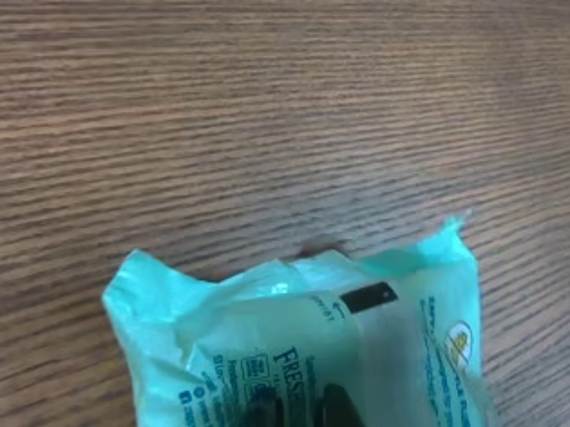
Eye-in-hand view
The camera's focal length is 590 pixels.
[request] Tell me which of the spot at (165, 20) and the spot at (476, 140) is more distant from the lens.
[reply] spot at (476, 140)
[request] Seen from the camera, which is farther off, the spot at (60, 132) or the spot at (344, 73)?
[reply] spot at (344, 73)
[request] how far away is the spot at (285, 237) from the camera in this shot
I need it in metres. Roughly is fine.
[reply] 0.14
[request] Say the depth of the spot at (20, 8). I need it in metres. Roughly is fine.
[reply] 0.12
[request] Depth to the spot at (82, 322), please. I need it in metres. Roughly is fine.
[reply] 0.11
